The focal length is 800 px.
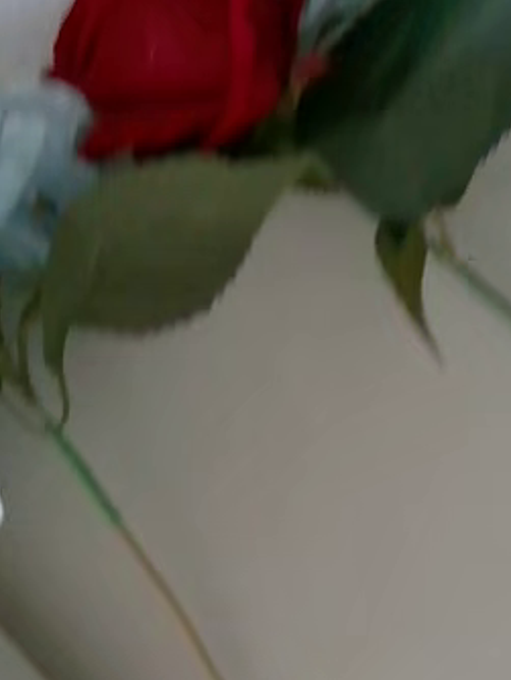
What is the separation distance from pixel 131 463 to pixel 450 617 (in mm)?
148

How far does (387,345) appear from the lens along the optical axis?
304mm

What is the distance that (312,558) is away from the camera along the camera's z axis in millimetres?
318

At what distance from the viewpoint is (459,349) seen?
0.305 metres

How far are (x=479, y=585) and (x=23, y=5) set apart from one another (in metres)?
0.278

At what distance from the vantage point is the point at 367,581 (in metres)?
0.321

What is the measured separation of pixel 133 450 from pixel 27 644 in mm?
93

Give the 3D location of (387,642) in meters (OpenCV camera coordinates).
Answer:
(0.056, 0.128, 0.326)

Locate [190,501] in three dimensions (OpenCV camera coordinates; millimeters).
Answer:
(-25, 64, 312)

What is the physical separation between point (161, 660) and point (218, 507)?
7.1 cm

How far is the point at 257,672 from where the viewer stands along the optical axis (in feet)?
1.069

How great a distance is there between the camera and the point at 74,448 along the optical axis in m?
0.306

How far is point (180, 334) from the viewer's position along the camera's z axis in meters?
0.300

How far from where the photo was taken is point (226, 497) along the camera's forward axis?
312 mm

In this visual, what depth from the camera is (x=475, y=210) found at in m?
0.296

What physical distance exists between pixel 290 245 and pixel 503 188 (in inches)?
3.23

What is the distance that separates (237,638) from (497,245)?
0.618 feet

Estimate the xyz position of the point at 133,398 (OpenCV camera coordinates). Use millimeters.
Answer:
(-46, 22, 304)
